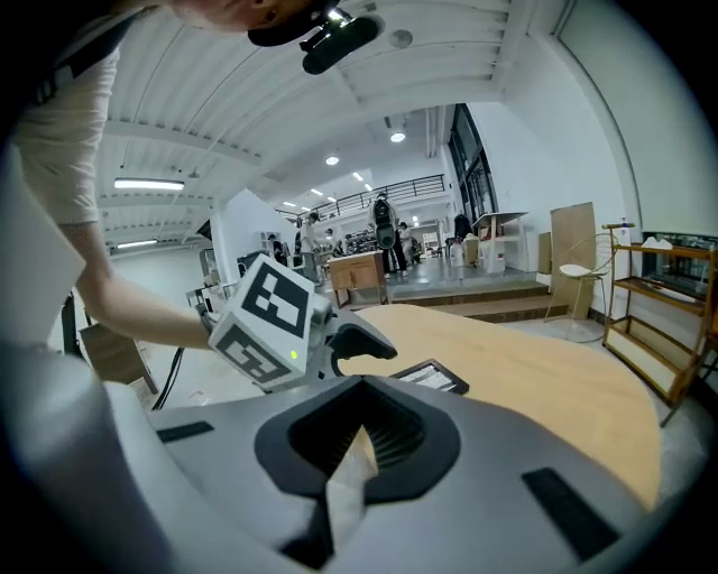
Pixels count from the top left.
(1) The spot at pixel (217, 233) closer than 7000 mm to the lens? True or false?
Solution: true
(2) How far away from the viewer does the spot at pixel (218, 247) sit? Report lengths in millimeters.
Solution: 3193 mm
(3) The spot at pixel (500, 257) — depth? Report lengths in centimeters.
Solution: 183.6 cm
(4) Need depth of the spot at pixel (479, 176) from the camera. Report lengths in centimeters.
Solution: 338.7 cm
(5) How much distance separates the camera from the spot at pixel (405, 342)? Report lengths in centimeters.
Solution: 49.4 cm
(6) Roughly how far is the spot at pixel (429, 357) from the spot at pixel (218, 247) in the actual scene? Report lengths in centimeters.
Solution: 464.3 cm
